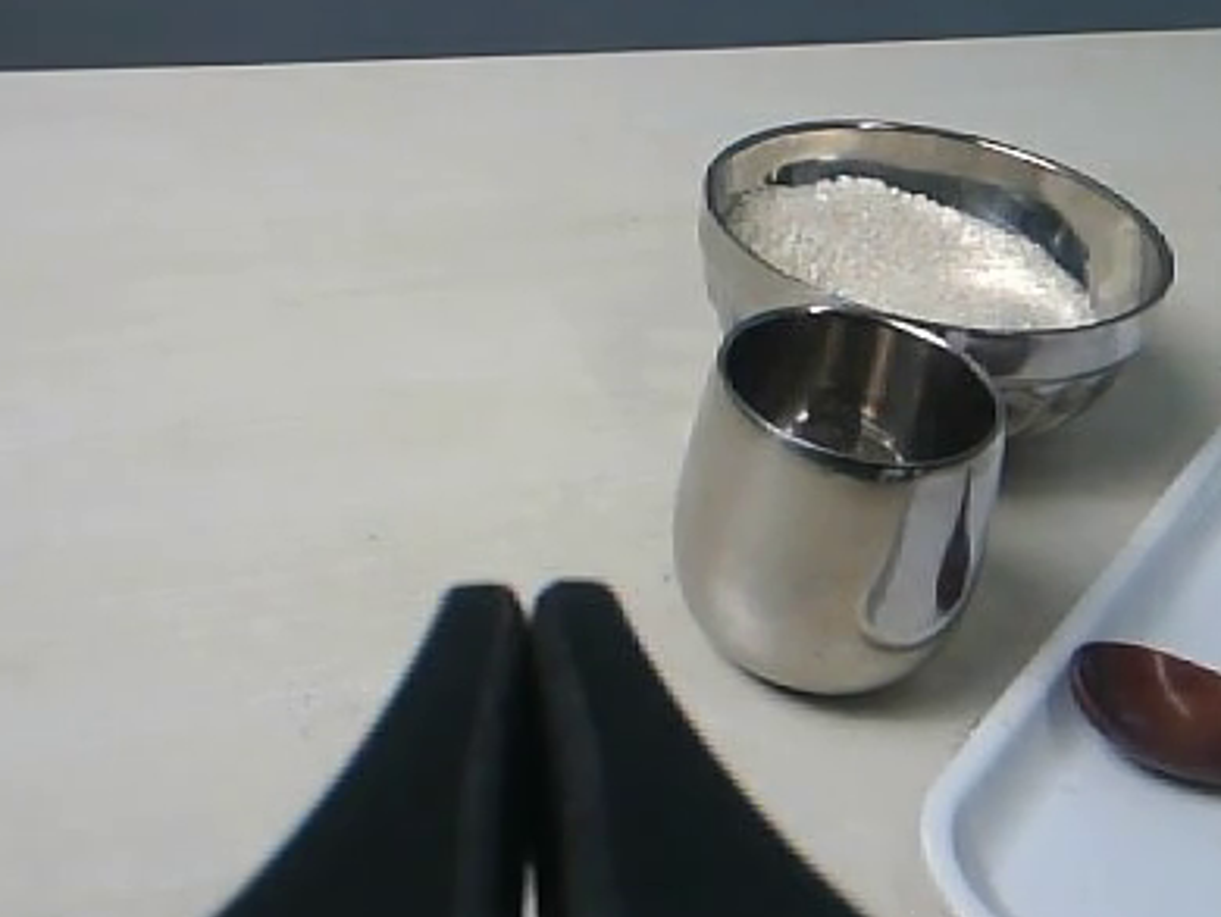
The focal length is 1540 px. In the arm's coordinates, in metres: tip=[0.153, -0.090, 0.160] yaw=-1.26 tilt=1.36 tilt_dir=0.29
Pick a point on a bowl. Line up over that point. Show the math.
Bowl: at (937, 264)
Going straight down, the gripper lands: below the picture
Gap right in the picture ≈ 0.130 m
Gap up in the picture ≈ 0.272 m
Picture right, in the arm's axes = (cos(yaw), sin(yaw)) = (cos(-1.26), sin(-1.26)) = (0.306, -0.952)
Picture up, in the arm's axes = (-sin(yaw), cos(yaw)) = (0.952, 0.306)
Move = gap right × picture right + gap up × picture up = 0.130 × (0.306, -0.952) + 0.272 × (0.952, 0.306) = (0.299, -0.041) m
Goal = tip + move = (0.153, -0.090) + (0.299, -0.041) = (0.452, -0.131) m
Distance to move = √(0.299² + (-0.041)²) = 0.302 m
Lined up before moving (within 0.02 m)? 0.302 ≥ 0.02, so no
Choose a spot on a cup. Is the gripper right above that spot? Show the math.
Cup: at (840, 499)
Going straight down, the gripper lands: below the picture
Gap right in the picture ≈ 0.073 m
Gap up in the picture ≈ 0.138 m
Picture right, in the arm's axes = (cos(yaw), sin(yaw)) = (cos(-1.26), sin(-1.26)) = (0.306, -0.952)
Picture up, in the arm's axes = (-sin(yaw), cos(yaw)) = (0.952, 0.306)
Move = gap right × picture right + gap up × picture up = 0.073 × (0.306, -0.952) + 0.138 × (0.952, 0.306) = (0.154, -0.027) m
Goal = tip + move = (0.153, -0.090) + (0.154, -0.027) = (0.307, -0.117) m
Distance to move = √(0.154² + (-0.027)²) = 0.156 m
Lined up (within 0.02 m)? 0.156 ≥ 0.02, so no
